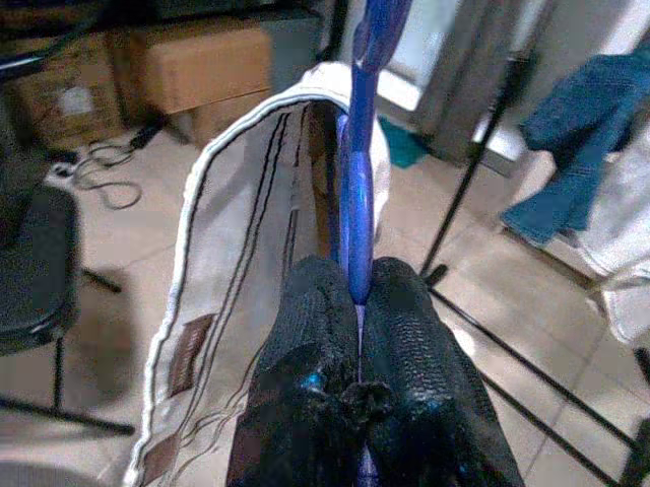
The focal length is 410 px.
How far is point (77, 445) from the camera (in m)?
0.859
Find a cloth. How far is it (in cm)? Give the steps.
Location: (583, 119)
Endpoints: (528, 118), (605, 154)
Apparent span = sqrt((605 - 528)^2 + (154 - 118)^2) = 85 px
True span: about 13.8 cm
Depth = focal length * true span / apparent span = 410 * 13.8 / 85 = 66.6 cm
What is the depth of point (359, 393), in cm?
6.1
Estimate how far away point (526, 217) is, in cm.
65.1
